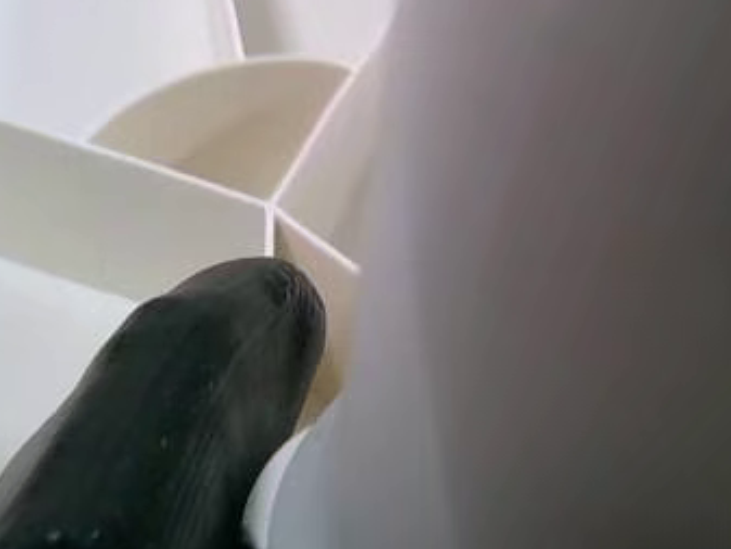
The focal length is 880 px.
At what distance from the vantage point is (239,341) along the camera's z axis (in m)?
0.079

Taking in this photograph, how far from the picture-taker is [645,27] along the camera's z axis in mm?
58

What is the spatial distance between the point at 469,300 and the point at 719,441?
0.023 m

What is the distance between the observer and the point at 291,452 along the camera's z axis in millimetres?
81

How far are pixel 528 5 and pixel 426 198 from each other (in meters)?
0.022

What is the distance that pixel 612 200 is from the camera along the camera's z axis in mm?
62

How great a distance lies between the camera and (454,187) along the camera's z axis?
78mm

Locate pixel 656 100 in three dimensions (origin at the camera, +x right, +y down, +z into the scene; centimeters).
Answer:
(2.0, -1.2, 5.8)

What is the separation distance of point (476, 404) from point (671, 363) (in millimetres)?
17

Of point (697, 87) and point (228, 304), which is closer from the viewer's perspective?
point (697, 87)

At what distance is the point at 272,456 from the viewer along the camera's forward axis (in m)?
0.079

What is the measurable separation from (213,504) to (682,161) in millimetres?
42

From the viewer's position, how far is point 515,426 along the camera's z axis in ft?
0.232

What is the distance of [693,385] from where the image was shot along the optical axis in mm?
62

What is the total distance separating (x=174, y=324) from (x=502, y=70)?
0.114 ft

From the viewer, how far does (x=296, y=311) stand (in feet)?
0.289

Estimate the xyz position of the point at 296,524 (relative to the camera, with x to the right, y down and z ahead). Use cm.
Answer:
(-0.5, 2.0, 7.5)

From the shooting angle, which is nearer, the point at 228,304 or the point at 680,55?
the point at 680,55

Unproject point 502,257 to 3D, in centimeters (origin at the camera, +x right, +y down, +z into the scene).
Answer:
(1.1, -0.1, 7.1)

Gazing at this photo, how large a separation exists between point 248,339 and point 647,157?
38 mm
